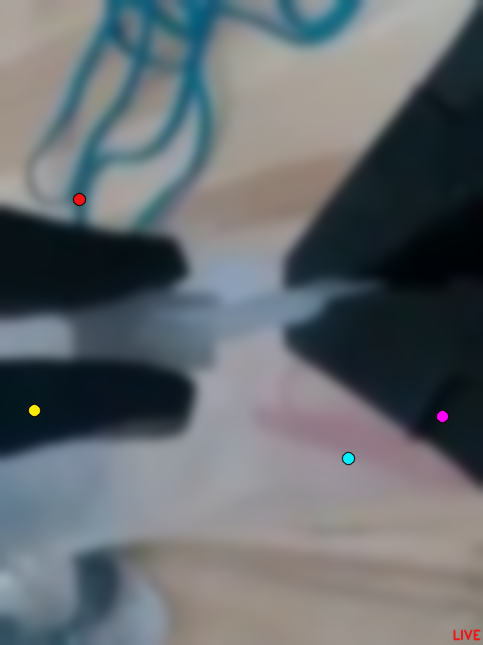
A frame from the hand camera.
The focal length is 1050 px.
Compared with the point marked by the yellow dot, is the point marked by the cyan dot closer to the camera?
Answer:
no
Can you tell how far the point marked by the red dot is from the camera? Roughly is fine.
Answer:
372 mm
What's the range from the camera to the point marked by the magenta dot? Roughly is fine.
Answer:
72 mm
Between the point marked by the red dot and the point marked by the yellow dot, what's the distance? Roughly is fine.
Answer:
293 mm
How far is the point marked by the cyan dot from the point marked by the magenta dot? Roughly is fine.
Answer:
210 mm
